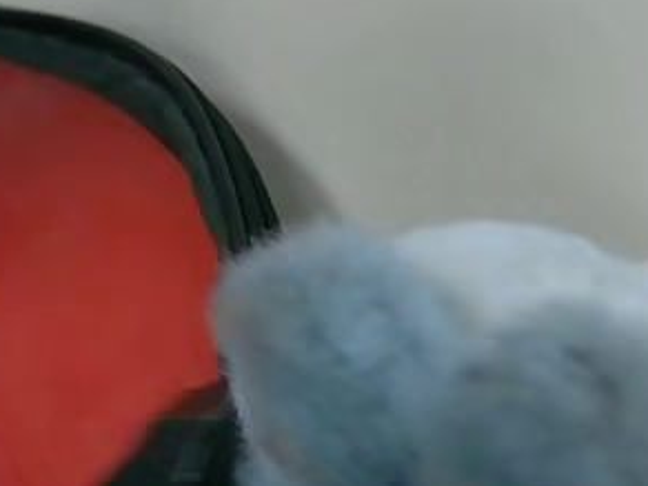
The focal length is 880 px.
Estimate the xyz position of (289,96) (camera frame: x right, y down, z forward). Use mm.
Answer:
(-7, -31, 188)

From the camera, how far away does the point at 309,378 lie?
0.203ft

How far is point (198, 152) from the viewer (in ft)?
0.509

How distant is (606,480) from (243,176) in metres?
0.103

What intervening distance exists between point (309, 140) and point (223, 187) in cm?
3.7

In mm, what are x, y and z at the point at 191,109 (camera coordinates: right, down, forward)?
(-23, -24, 161)

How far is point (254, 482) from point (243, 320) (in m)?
0.017

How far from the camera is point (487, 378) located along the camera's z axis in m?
0.060

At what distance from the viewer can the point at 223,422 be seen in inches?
3.13

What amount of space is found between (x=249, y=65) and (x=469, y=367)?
0.143m

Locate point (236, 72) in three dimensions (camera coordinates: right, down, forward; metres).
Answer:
(-0.018, -0.036, 0.192)

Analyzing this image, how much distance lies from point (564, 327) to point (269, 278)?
0.85 inches

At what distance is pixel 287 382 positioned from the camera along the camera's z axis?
0.062 m

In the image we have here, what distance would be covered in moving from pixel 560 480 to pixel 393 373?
0.014 meters

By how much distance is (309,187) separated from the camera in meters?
0.175

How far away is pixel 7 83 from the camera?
0.567 feet

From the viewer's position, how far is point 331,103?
186 millimetres

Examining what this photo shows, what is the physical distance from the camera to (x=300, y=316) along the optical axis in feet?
0.202
